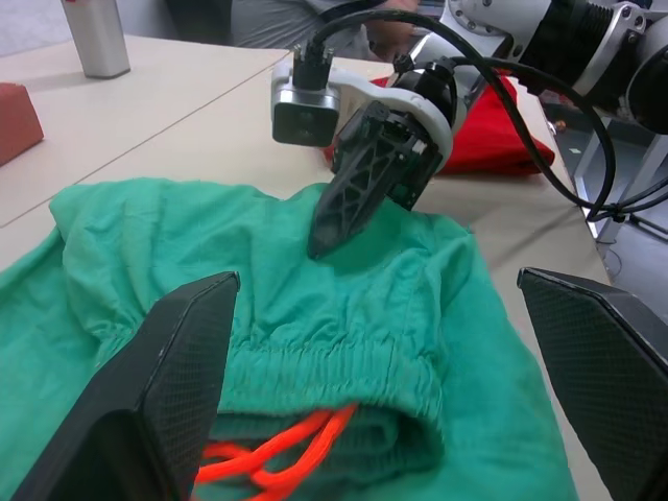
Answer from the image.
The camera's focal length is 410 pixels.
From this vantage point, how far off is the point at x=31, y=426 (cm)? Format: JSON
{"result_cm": 14.5}

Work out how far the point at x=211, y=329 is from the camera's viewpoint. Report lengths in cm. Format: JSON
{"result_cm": 8.1}

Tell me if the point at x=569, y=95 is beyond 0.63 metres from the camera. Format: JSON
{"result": false}

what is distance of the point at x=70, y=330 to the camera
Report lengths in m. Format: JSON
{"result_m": 0.183}

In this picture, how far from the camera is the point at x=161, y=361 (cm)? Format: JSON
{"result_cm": 6.1}

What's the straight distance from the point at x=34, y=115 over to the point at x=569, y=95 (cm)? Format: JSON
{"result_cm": 42.1}

